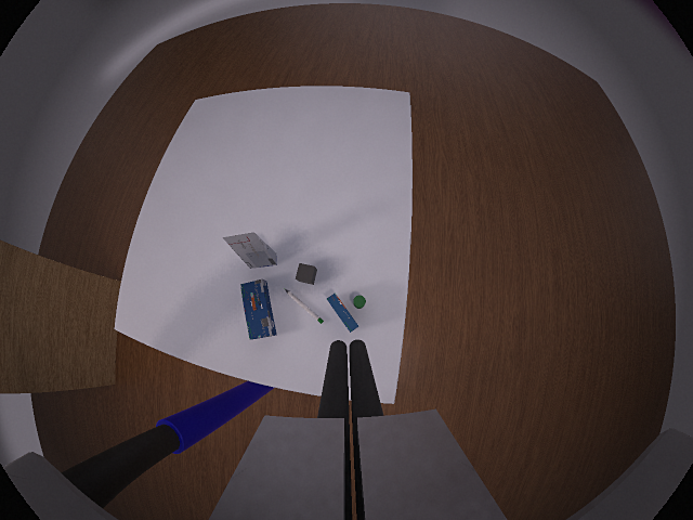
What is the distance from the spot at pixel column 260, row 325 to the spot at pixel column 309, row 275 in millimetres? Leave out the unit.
127
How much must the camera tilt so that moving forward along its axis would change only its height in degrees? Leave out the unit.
15
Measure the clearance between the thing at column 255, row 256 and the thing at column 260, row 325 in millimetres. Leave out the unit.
29
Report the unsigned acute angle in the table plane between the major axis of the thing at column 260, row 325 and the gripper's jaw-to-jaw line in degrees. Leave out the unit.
79
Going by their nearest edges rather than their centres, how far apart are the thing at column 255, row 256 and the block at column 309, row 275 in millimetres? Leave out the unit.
51
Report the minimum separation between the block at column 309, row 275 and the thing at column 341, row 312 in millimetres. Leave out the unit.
42
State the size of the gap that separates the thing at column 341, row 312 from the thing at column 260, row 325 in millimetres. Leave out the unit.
110
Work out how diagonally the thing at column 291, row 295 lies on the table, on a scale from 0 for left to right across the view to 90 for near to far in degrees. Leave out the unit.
40
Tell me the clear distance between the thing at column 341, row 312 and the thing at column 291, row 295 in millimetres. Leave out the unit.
28
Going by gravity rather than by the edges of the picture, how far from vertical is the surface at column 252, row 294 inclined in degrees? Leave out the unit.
90
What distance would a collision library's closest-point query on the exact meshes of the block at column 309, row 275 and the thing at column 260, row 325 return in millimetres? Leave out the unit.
62
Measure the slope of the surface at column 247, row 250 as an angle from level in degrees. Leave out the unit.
78
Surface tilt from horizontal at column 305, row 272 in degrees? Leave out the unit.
1
